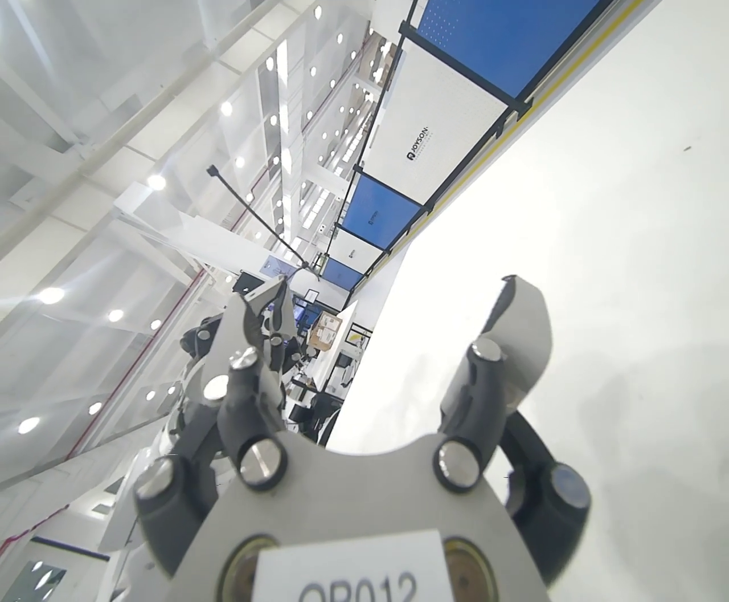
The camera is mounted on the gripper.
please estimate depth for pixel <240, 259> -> 437.1 centimeters or so.
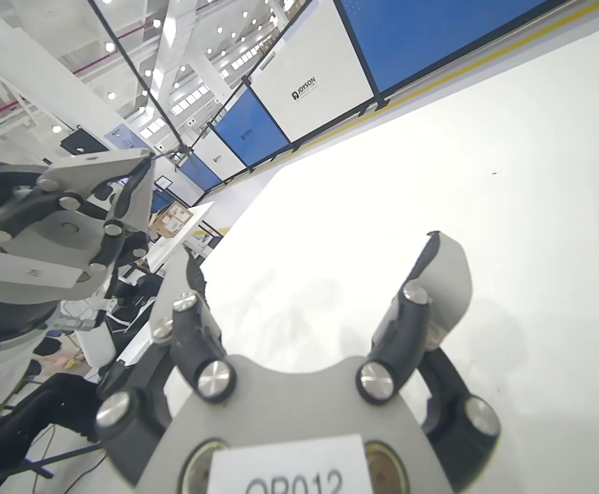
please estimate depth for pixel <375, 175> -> 33.1 centimeters or so.
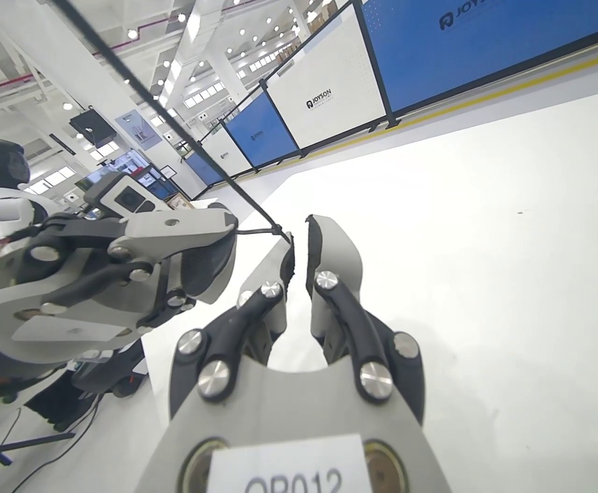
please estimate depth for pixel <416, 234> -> 25.3 centimeters or so.
